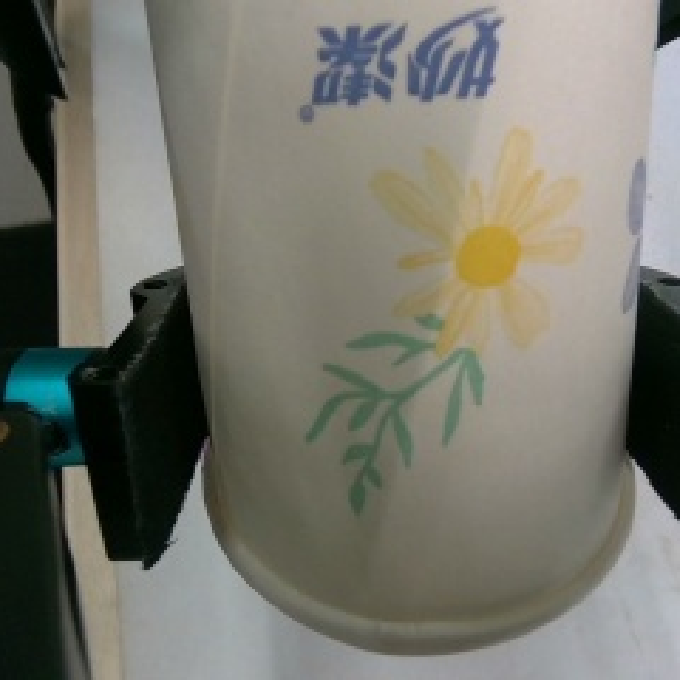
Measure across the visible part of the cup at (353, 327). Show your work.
Real span: about 5.9 cm
Endpoints: (196, 327), (633, 327)
Apparent span = 633 - 196 = 437 px
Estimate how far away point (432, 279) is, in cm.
6.9
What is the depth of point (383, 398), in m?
0.074
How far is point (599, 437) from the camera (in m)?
0.085
